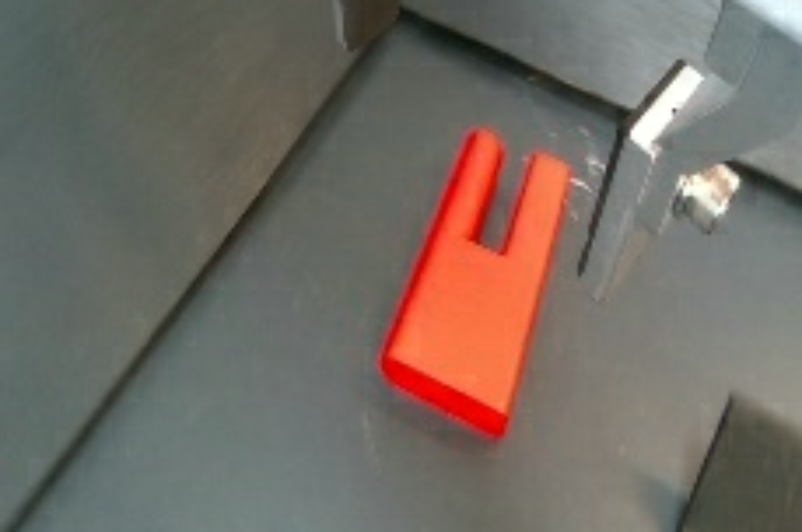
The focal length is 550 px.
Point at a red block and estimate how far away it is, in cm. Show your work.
Position in the image: (464, 334)
Opposite edges: (422, 258), (537, 301)
Span in the image = sqrt((537 - 422)^2 + (301 - 258)^2) = 123 px
True span: about 4.9 cm
Depth = focal length * true span / span in the image = 550 * 4.9 / 123 = 21.9 cm
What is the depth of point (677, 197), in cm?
11.0
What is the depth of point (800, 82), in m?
0.084
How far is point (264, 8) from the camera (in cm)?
26.4
